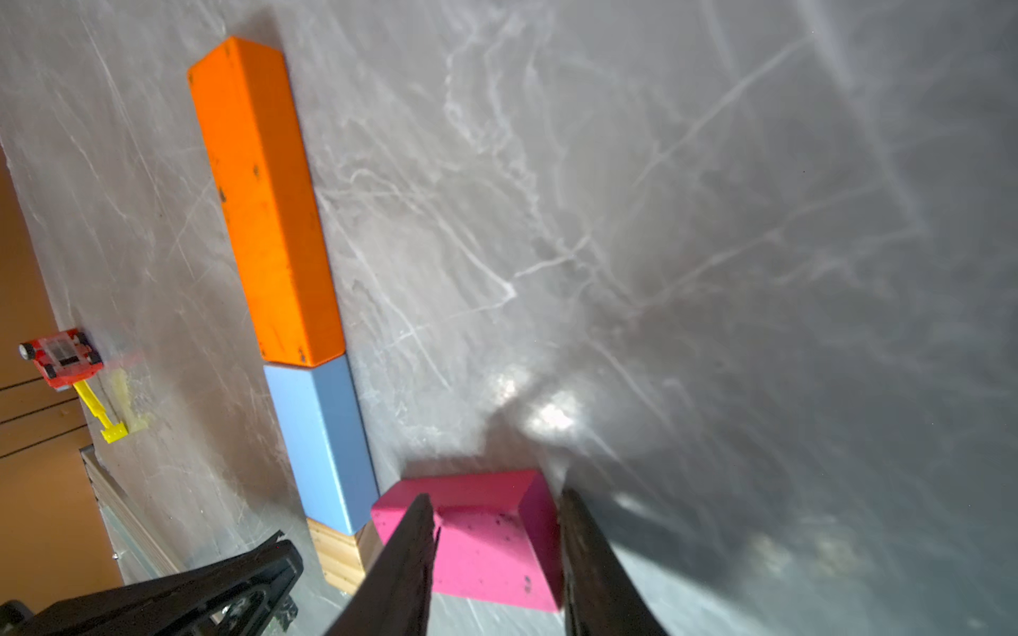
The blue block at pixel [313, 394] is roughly 3.0 cm across.
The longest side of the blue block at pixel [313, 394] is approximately 6.0 cm.
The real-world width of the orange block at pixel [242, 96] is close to 3.0 cm.
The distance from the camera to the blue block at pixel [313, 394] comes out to 11.6 cm.
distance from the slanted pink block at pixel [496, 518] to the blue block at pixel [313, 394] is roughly 6.9 cm
